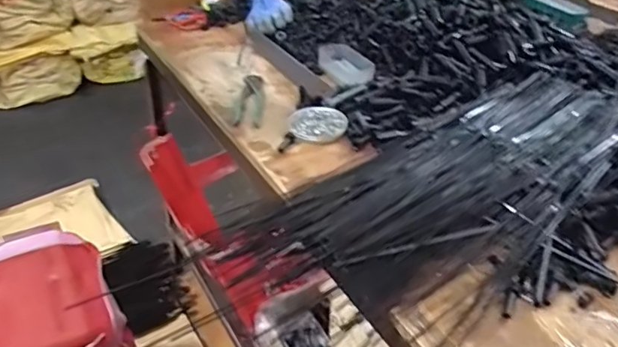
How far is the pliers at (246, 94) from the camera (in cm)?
91.7
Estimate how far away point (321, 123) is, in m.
0.846
